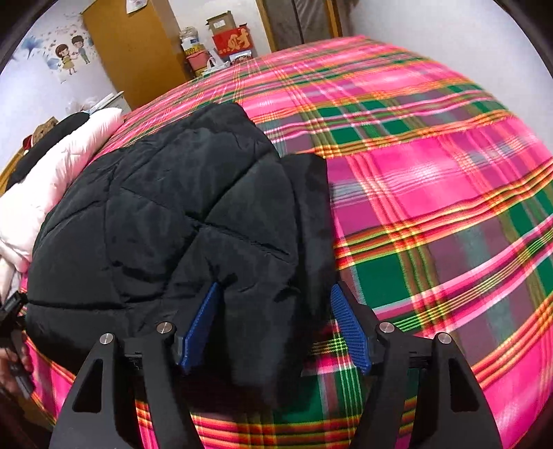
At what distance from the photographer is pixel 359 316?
0.080m

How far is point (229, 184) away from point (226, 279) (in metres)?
0.063

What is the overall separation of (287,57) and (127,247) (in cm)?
86.3

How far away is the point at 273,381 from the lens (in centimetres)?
9.4

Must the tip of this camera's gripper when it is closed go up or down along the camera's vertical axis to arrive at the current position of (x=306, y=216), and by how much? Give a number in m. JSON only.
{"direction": "up", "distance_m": 0.047}

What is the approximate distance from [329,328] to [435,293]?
86mm

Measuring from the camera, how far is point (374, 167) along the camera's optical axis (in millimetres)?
203

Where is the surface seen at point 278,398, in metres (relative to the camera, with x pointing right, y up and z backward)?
(0.002, -0.095, -0.093)

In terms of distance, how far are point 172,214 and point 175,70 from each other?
2352 millimetres

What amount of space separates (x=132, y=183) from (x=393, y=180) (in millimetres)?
238

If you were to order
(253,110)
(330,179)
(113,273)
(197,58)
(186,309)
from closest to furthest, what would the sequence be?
1. (186,309)
2. (113,273)
3. (330,179)
4. (253,110)
5. (197,58)

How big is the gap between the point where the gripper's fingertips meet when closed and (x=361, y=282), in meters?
0.065

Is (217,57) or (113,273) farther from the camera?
(217,57)

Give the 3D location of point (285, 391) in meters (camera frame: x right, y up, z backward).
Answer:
(0.006, -0.092, -0.097)

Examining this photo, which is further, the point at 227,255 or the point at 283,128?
the point at 283,128

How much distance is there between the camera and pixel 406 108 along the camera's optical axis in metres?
0.243

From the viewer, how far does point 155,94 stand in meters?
1.671

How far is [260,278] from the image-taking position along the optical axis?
0.388ft

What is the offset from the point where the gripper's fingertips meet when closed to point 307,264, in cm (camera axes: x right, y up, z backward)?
(1.9, 1.6, 0.0)

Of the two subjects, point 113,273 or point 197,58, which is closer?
point 113,273

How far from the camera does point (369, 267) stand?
150mm

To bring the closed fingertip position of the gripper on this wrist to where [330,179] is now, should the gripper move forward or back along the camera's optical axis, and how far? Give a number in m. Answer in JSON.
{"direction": "forward", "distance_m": 0.081}

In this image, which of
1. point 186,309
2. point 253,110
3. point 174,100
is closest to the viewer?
point 186,309

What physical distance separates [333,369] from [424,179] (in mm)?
196

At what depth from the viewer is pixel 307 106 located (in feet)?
1.036

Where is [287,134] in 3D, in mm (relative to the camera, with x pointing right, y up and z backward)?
(17, 138, -278)

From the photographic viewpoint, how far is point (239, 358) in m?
0.100
